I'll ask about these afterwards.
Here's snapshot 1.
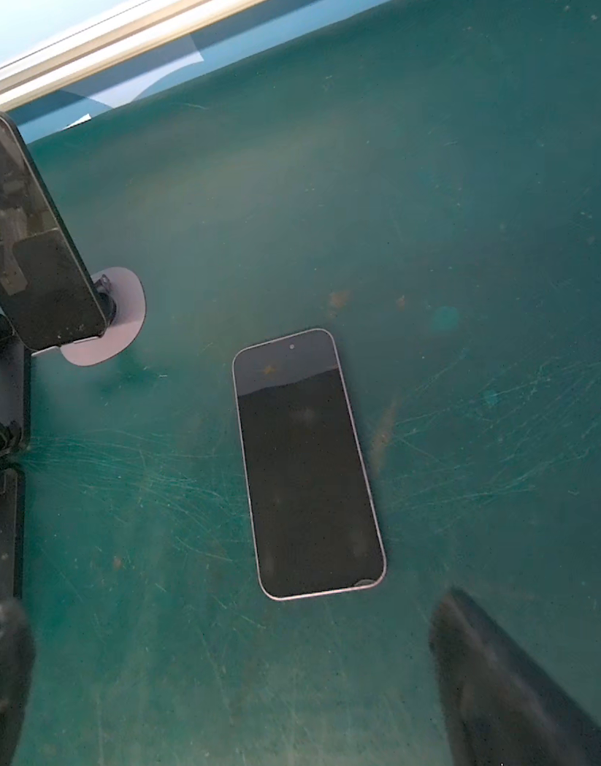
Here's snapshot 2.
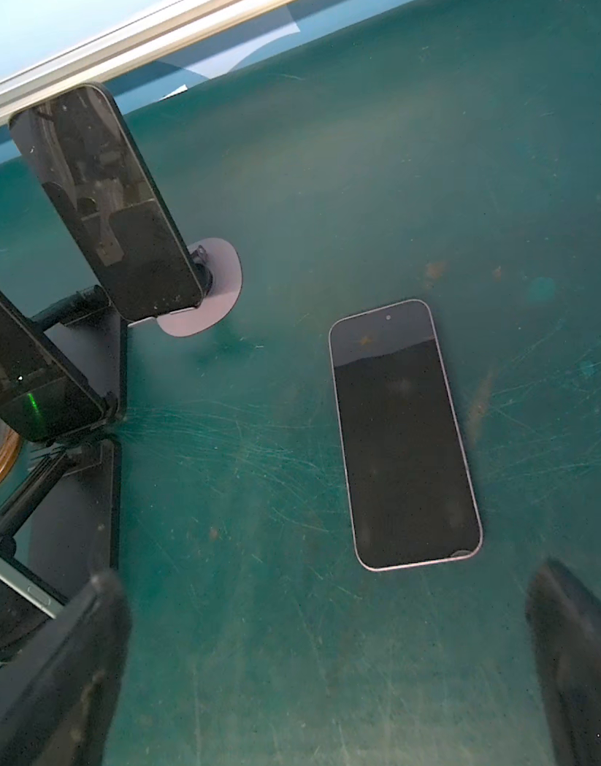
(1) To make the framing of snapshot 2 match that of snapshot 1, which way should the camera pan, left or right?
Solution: right
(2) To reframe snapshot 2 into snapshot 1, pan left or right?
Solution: right
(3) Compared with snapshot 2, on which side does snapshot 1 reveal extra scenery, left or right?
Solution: right
